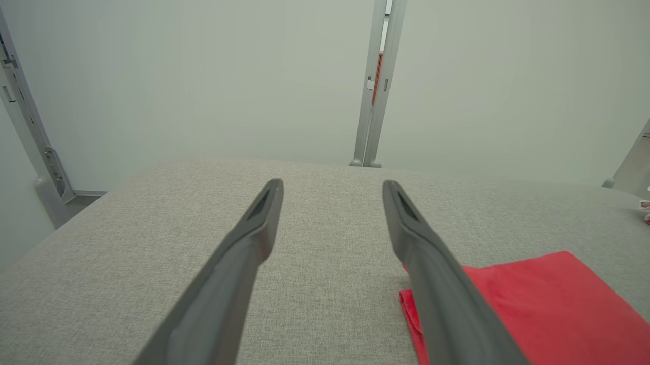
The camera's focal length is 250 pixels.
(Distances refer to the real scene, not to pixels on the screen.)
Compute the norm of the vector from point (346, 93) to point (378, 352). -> 67.3 cm or so.
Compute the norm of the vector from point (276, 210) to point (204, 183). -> 35.2 cm or so.
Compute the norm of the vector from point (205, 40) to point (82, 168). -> 64.7 cm or so.
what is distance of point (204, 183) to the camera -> Approximately 39.7 cm.
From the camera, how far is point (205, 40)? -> Roughly 66.5 cm.
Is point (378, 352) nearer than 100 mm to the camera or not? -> nope
